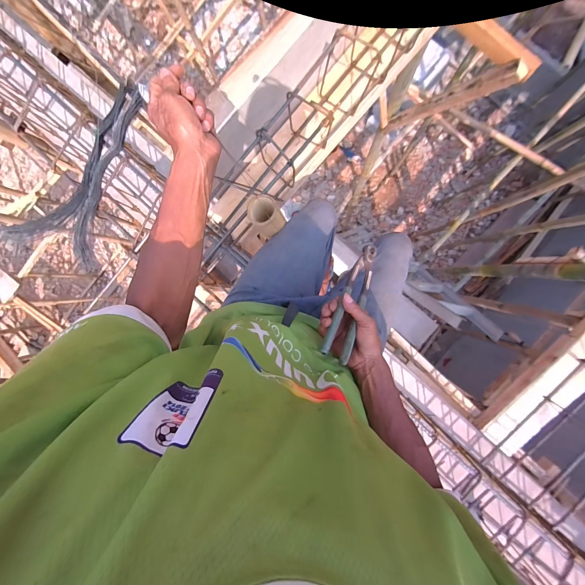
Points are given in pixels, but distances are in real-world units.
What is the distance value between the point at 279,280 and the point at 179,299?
0.225m

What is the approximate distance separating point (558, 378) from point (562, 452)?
16.39 inches

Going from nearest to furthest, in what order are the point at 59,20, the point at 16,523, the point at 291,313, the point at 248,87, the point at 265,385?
the point at 16,523, the point at 265,385, the point at 291,313, the point at 248,87, the point at 59,20

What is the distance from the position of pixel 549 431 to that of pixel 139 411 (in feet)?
4.706

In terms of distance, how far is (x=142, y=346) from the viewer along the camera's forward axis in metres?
0.283

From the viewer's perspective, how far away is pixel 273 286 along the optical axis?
54.2 cm

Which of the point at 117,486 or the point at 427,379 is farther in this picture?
the point at 427,379

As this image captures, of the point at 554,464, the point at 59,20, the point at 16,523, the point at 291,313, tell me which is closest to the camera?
the point at 16,523

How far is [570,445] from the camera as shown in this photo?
44.17 inches

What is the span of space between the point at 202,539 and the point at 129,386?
0.387 ft

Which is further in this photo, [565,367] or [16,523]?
[565,367]

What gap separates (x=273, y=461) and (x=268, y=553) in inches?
2.05

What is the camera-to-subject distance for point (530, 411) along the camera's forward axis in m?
1.016

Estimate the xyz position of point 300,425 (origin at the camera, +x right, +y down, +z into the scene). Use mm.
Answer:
(7, 120, 249)

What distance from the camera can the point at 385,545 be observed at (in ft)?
0.520

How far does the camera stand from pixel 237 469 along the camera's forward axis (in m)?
0.167

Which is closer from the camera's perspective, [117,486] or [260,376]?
[117,486]

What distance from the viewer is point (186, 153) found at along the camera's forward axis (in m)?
0.334

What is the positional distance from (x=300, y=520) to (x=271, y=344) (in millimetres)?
225

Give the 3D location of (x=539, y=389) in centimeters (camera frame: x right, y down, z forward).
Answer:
(90.3, 35.3, 100.6)

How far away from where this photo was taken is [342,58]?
0.824 m

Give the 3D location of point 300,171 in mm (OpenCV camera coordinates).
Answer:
(23, -362, 821)

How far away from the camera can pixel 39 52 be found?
1158 millimetres
